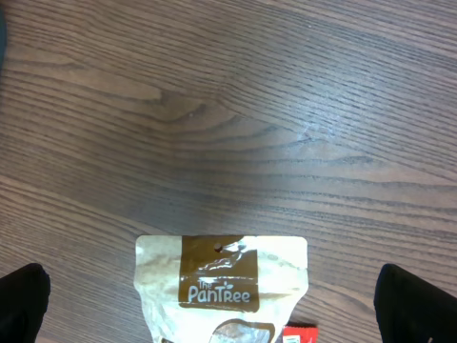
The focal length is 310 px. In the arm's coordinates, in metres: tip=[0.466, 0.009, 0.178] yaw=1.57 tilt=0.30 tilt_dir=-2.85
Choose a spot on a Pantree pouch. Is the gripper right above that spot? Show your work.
Pantree pouch: pixel (221, 284)
Going straight down, the gripper lands at: (224, 176)
Offset right in the image: about 0.000 m
Offset up in the image: about -0.092 m
Image right, in the arm's axes = (cos(yaw), sin(yaw)) = (cos(1.57), sin(1.57)) = (0.001, 1.000)
Image up, in the arm's axes = (-sin(yaw), cos(yaw)) = (-1.000, 0.001)
Move = offset right * image right + offset up * image up = 0.000 * (0.001, 1.000) + (-0.092) * (-1.000, 0.001) = (0.092, 0.000) m
Target = tip + move = (0.466, 0.009) + (0.092, 0.000) = (0.558, 0.009) m
Distance to move = sqrt(0.092^2 + 0.000^2) = 0.092 m
Lined up (within 0.02 m)? 0.092 >= 0.02, so no
